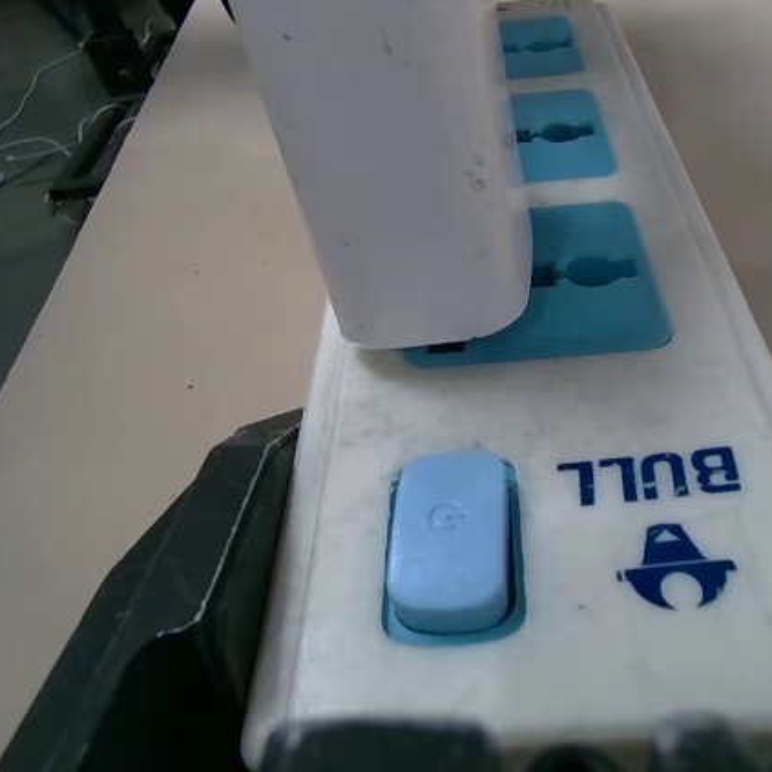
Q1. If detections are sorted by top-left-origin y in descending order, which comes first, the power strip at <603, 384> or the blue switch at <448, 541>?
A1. the blue switch

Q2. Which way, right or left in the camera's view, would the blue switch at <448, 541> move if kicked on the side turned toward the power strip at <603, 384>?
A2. left

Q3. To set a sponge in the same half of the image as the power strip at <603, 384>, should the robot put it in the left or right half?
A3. right

